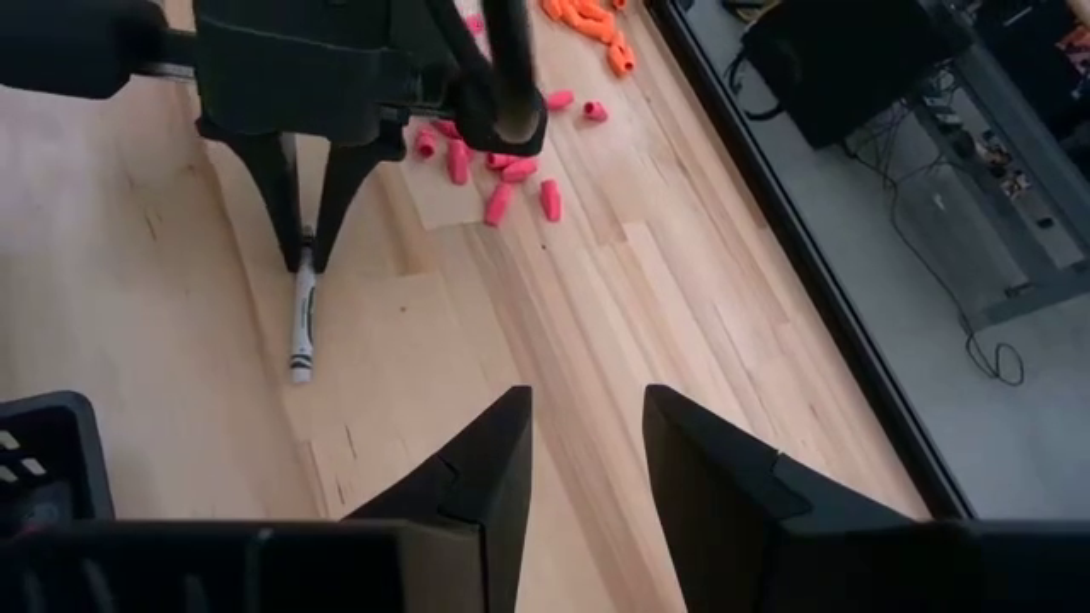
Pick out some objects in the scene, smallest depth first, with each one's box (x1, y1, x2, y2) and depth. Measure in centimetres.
black plastic basket: [0, 392, 114, 540]; 18.1 cm
pink eraser cap: [484, 182, 513, 226]; 32.8 cm
pink eraser cap: [540, 179, 562, 223]; 34.9 cm
black cable: [841, 106, 1025, 387]; 221.4 cm

